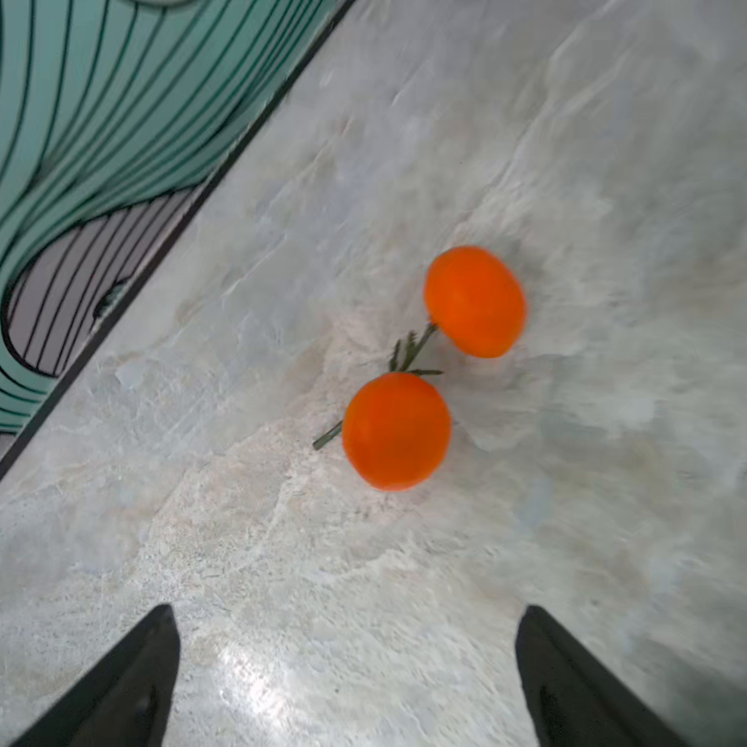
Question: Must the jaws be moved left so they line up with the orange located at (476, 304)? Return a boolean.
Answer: false

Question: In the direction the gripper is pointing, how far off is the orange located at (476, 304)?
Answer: 0.098 meters

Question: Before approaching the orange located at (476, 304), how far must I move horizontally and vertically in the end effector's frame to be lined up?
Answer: right 0.051 meters, up 0.038 meters

